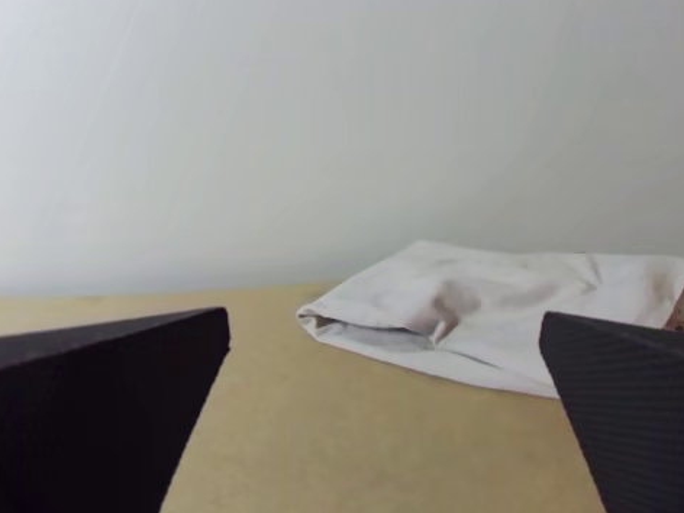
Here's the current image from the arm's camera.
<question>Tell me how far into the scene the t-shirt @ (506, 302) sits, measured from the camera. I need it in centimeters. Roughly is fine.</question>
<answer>about 40 cm</answer>
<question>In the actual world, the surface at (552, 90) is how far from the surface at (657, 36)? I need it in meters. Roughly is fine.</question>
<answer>about 0.18 m</answer>
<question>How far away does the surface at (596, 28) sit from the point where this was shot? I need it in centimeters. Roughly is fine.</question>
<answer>about 52 cm</answer>
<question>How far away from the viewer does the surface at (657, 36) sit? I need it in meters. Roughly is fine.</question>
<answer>about 0.52 m</answer>
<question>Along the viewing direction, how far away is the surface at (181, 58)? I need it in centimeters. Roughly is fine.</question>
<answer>about 54 cm</answer>
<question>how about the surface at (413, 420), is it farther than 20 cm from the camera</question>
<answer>yep</answer>
